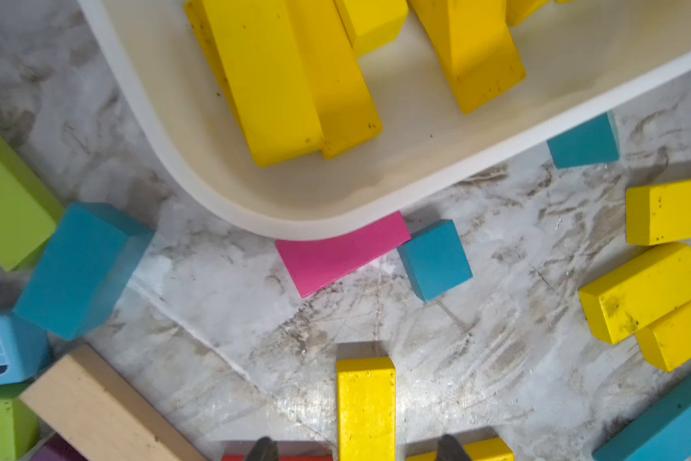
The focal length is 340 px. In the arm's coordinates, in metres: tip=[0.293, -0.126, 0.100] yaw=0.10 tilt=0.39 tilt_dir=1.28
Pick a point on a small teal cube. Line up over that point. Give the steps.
Small teal cube: at (97, 245)
Where the gripper would land: (333, 341)
Offset right in the picture ≈ -0.095 m
Offset up in the picture ≈ 0.051 m
Picture right, in the arm's axes = (cos(yaw), sin(yaw)) = (cos(0.10), sin(0.10)) = (0.995, 0.100)
Picture up, in the arm's axes = (-sin(yaw), cos(yaw)) = (-0.100, 0.995)
Move = offset right × picture right + offset up × picture up = -0.095 × (0.995, 0.100) + 0.051 × (-0.100, 0.995) = (-0.100, 0.041) m
New position = tip + move = (0.293, -0.126) + (-0.100, 0.041) = (0.193, -0.085) m
Distance to move = √((-0.100)² + 0.041²) = 0.108 m
Lined up before the move (within 0.02 m)? 0.108 ≥ 0.02, so no
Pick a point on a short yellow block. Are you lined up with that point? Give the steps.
Short yellow block: at (689, 209)
Where the gripper would land: (333, 341)
Offset right in the picture ≈ 0.193 m
Offset up in the picture ≈ 0.064 m
Picture right, in the arm's axes = (cos(yaw), sin(yaw)) = (cos(0.10), sin(0.10)) = (0.995, 0.100)
Picture up, in the arm's axes = (-sin(yaw), cos(yaw)) = (-0.100, 0.995)
Move = offset right × picture right + offset up × picture up = 0.193 × (0.995, 0.100) + 0.064 × (-0.100, 0.995) = (0.186, 0.083) m
New position = tip + move = (0.293, -0.126) + (0.186, 0.083) = (0.479, -0.043) m
Distance to move = √(0.186² + 0.083²) = 0.204 m
Lined up (within 0.02 m)? 0.204 ≥ 0.02, so no
